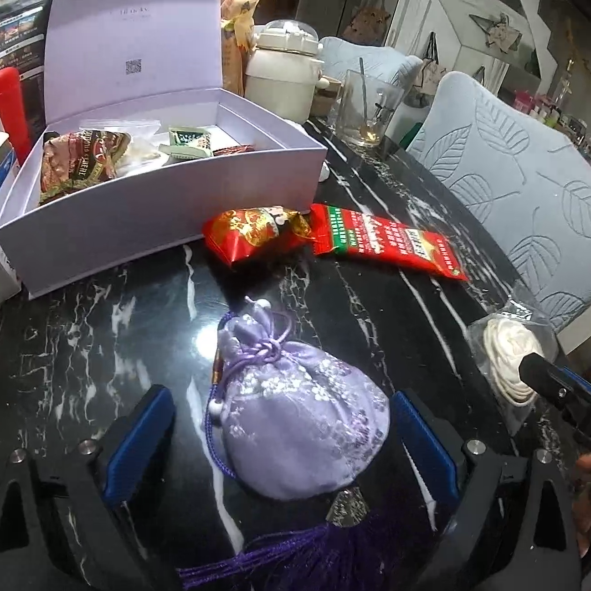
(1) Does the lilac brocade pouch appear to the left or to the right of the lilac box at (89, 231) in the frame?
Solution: right
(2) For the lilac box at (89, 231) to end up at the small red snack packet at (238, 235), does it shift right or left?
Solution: right
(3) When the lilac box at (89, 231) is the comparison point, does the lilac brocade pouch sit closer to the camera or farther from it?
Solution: closer
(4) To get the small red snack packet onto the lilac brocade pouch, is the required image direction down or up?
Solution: down
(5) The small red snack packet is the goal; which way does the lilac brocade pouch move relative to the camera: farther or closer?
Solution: farther
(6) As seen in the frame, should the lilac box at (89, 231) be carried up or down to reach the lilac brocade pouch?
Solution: down
